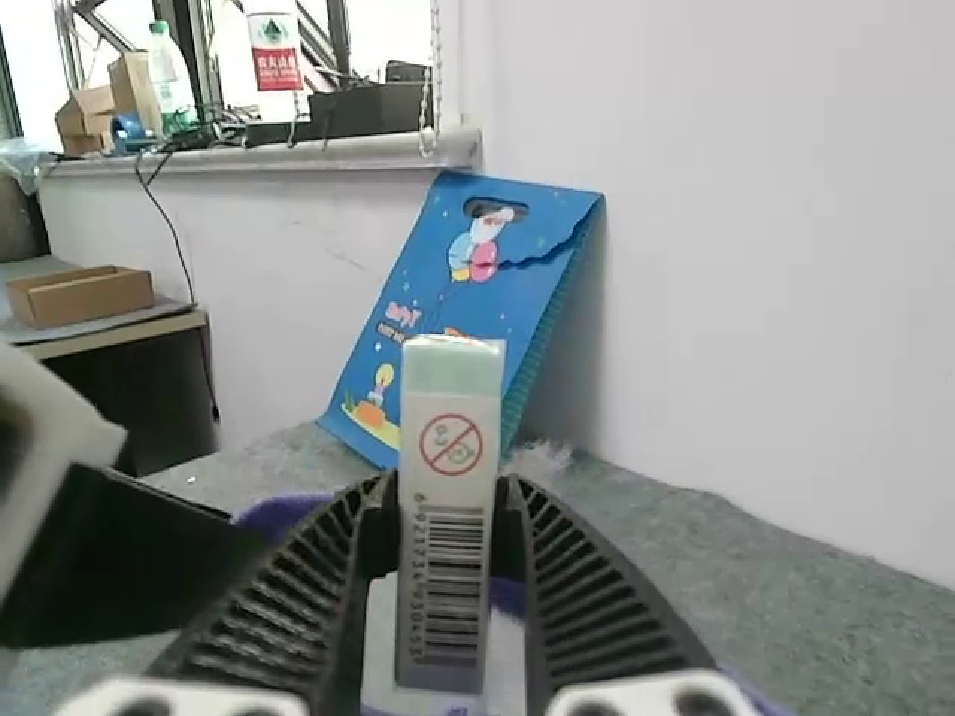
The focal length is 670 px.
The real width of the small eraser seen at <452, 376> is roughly 1.6cm.
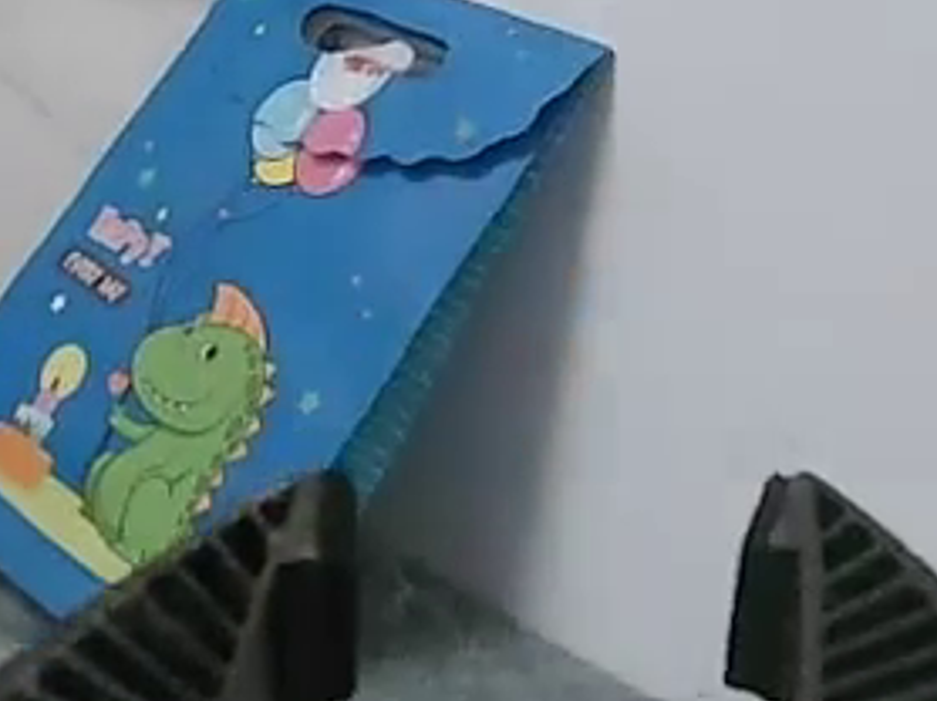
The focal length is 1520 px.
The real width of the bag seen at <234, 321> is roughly 25.6cm.
